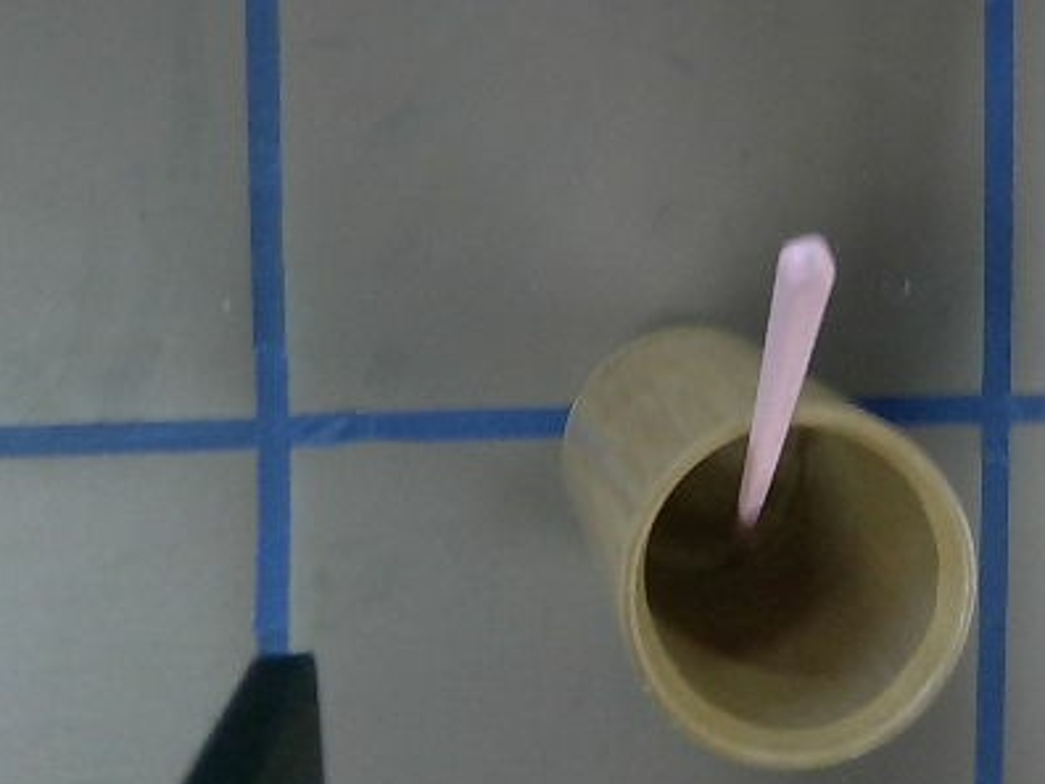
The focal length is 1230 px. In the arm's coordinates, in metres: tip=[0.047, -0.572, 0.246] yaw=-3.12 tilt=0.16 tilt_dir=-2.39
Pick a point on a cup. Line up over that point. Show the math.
Cup: at (795, 642)
Spot straight below the gripper: (547, 405)
Gap right in the image ≈ 0.059 m
Gap up in the image ≈ -0.054 m
Image right, in the arm's axes = (cos(yaw), sin(yaw)) = (cos(-3.12), sin(-3.12)) = (-1.000, -0.022)
Image up, in the arm's axes = (-sin(yaw), cos(yaw)) = (0.022, -1.000)
Move = gap right × image right + gap up × image up = 0.059 × (-1.000, -0.022) + (-0.054) × (0.022, -1.000) = (-0.060, 0.053) m
Goal = tip + move = (0.047, -0.572) + (-0.060, 0.053) = (-0.013, -0.519) m
Length of the move = √((-0.060)² + 0.053²) = 0.080 m
Lined up before moving (within 0.02 m)? 0.080 ≥ 0.02, so no
